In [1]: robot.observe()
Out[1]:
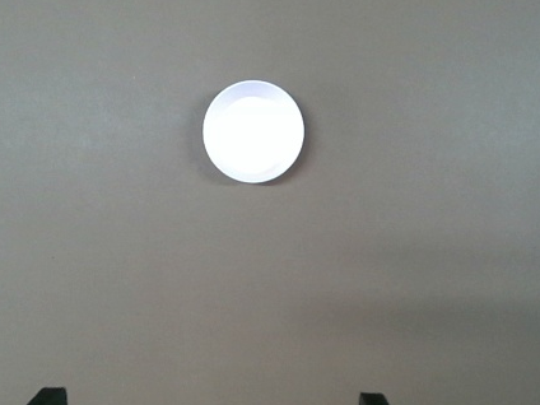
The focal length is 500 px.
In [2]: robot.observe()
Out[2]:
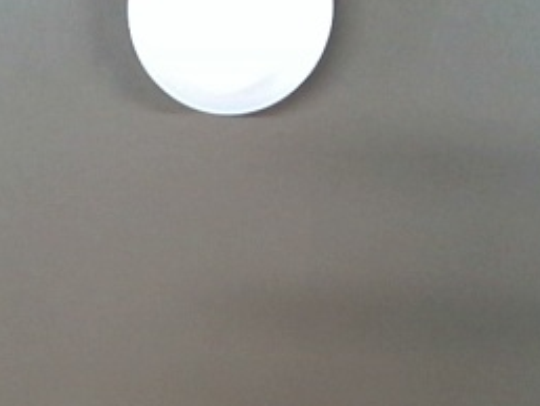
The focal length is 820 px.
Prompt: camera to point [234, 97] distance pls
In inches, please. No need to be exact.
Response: 21

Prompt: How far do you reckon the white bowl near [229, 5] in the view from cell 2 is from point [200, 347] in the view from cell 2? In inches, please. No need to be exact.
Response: 9

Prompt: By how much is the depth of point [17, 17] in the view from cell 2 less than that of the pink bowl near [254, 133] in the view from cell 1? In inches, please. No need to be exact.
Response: 4

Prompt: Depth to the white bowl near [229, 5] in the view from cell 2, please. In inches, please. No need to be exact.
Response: 21

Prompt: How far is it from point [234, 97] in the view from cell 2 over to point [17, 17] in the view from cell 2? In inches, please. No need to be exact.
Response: 6

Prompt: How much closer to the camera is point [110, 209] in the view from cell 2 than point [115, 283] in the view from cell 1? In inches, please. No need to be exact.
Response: 4

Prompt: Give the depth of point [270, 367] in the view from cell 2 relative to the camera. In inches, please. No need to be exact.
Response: 23

